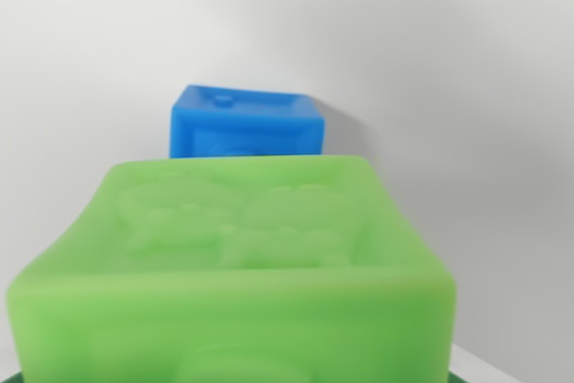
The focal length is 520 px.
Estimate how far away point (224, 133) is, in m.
0.184
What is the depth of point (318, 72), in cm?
22.6
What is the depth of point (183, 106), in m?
0.184
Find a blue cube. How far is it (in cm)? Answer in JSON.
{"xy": [216, 121], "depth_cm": 18.3}
